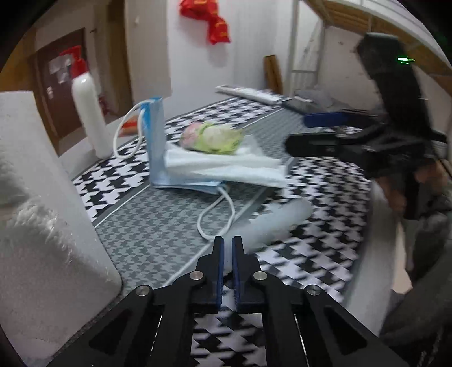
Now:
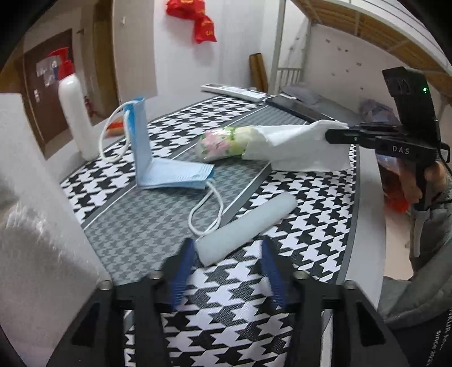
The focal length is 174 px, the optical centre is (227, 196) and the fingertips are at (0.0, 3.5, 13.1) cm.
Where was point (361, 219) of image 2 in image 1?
[374, 227]
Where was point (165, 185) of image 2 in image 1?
[179, 186]
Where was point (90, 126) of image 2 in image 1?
[104, 124]
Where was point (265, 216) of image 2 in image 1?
[279, 221]
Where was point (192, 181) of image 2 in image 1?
[205, 185]
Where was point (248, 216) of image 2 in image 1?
[261, 220]
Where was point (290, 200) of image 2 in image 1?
[304, 205]
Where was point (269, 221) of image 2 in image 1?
[283, 226]
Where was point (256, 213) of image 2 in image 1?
[270, 218]
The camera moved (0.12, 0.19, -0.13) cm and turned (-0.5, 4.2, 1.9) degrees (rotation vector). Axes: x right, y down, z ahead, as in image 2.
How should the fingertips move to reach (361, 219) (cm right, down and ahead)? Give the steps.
In image 1: (374, 227)
Lens distortion: too large to triangulate
Depth ≈ 16.6 cm
Right of the camera ≈ 16.5 cm
Down from the camera ≈ 2.8 cm
From the fingertips = (right, down, depth) - fingertips = (16.5, 2.8, 16.6) - (0.0, 3.5, 13.1) = (16.5, -0.7, 3.5) cm
Between the fingers? no
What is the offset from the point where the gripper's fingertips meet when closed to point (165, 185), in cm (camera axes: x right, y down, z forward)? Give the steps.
In image 1: (179, 186)
Lens distortion: small
With the camera's turn undone = (179, 186) rotated by (0.5, -4.2, -1.9) degrees = (165, 186)
Parallax in y = 186 - 185 = 1 px, too small to triangulate
Depth ≈ 17.1 cm
Right of the camera ≈ -6.4 cm
Down from the camera ≈ -1.1 cm
From the fingertips = (right, down, depth) - fingertips = (-6.4, -1.1, 17.1) - (0.0, 3.5, 13.1) = (-6.4, -4.6, 4.0) cm
Between the fingers? no
